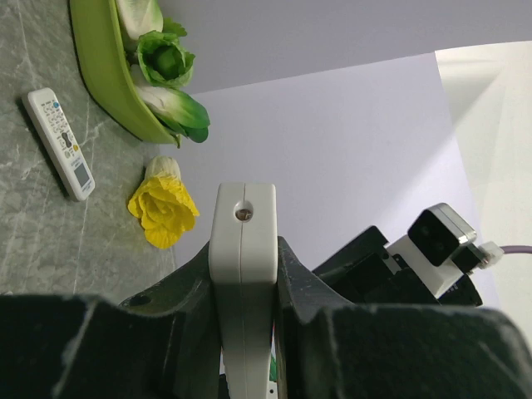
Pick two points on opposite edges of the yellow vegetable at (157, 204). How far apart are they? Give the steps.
True size: about 10.8 cm
Opposite edges: (137, 217), (185, 187)
Size in pixels = sqrt((185 - 137)^2 + (217 - 187)^2) = 57 px
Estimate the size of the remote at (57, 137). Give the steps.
True size: about 13.0 cm
Opposite edges: (35, 91), (86, 197)
Size in pixels = sqrt((86 - 35)^2 + (197 - 91)^2) = 118 px
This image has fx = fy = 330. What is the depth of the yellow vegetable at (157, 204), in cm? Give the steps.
Distance from the camera = focal length * true size / size in pixels = 330 * 10.8 / 57 = 62.5 cm
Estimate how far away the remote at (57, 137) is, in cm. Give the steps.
Distance from the camera = focal length * true size / size in pixels = 330 * 13.0 / 118 = 36.4 cm
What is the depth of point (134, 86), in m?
0.500
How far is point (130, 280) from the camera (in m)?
0.539
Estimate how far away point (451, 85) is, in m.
1.057
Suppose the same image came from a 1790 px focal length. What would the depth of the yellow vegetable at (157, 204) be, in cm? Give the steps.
Distance from the camera = focal length * true size / size in pixels = 1790 * 10.8 / 57 = 339.2 cm
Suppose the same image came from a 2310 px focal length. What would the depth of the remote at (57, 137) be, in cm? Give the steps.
Distance from the camera = focal length * true size / size in pixels = 2310 * 13.0 / 118 = 254.5 cm
